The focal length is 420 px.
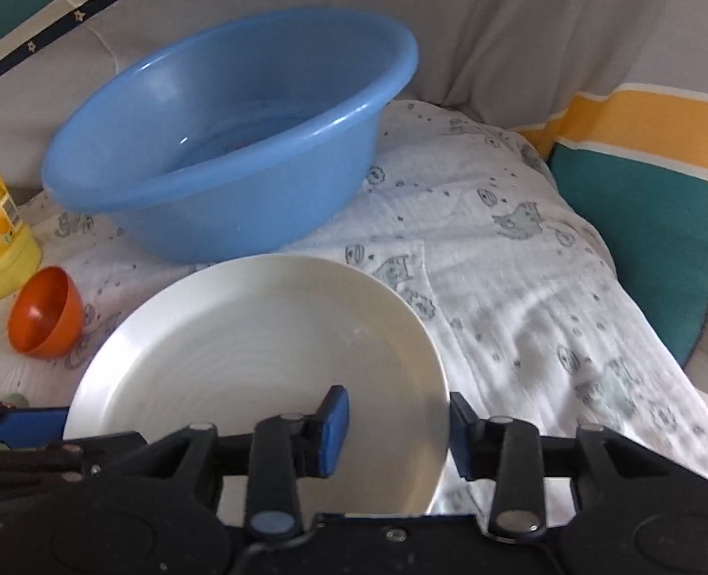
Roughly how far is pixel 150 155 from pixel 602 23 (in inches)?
16.47

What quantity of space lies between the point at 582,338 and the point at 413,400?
0.326 feet

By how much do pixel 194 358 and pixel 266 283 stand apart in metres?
0.051

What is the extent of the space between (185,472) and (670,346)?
294mm

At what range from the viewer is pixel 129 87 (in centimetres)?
30.6

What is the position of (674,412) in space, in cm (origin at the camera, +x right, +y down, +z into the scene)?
(14.8, 5.8, 14.5)

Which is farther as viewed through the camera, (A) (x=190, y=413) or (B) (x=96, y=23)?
(B) (x=96, y=23)

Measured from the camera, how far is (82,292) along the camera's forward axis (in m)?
0.270

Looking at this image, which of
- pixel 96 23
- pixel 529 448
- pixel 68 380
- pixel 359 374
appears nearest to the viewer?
pixel 529 448

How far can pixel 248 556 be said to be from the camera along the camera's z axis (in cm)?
4.9

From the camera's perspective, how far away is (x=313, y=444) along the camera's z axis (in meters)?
0.100

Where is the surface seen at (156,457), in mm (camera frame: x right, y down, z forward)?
(-43, 36, 77)

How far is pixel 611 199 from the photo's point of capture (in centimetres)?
26.8

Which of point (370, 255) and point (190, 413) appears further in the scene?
point (370, 255)

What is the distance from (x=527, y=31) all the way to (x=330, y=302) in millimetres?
315

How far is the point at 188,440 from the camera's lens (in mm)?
85

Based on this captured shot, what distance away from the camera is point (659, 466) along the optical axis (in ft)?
0.195

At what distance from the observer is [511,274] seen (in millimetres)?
221

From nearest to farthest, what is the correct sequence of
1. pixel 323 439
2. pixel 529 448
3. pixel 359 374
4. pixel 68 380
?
pixel 529 448 → pixel 323 439 → pixel 359 374 → pixel 68 380

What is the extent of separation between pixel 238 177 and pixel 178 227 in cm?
6.7

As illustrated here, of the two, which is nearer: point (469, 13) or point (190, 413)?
point (190, 413)

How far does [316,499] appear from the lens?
13.8cm

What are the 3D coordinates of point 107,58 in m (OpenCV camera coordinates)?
(-0.269, -0.243, 0.339)
